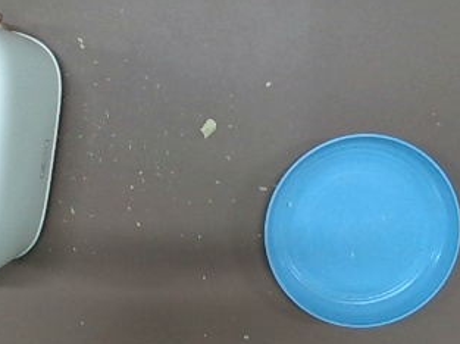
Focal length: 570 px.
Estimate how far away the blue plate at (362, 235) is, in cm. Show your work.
Physical size ≈ 19.8 cm
Edge pixels: (363, 134), (363, 327)
Size in the image = 327 - 134 = 193 px
Distance from the camera = focal length · physical size / size in the image = 570 · 19.8 / 193 = 58.5 cm
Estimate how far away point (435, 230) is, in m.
0.58
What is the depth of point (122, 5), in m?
0.57
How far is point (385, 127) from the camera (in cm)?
58.3
